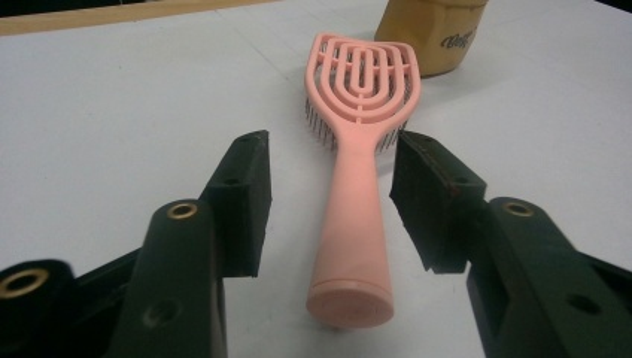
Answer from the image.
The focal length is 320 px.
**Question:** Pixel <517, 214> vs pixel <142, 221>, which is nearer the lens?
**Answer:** Pixel <517, 214>

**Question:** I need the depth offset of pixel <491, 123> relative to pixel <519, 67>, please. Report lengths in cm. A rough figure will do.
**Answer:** Roughly -7 cm

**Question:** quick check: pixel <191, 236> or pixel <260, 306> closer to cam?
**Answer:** Pixel <191, 236>

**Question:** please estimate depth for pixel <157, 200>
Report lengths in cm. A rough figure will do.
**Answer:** Roughly 17 cm

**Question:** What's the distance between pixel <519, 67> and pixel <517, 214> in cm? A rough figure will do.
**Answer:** Roughly 31 cm

